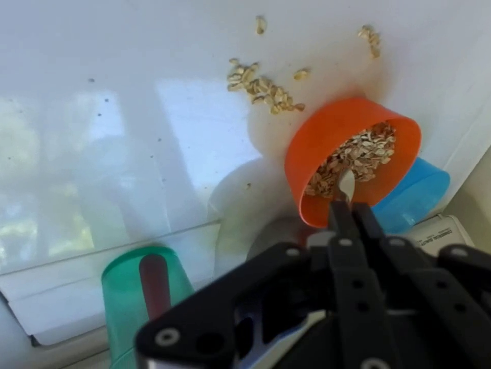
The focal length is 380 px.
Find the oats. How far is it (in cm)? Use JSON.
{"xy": [366, 154], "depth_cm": 32.9}
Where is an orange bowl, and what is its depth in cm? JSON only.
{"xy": [315, 136], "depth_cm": 27.9}
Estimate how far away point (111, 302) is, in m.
0.291
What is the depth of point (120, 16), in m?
0.181
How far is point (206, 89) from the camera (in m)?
0.232
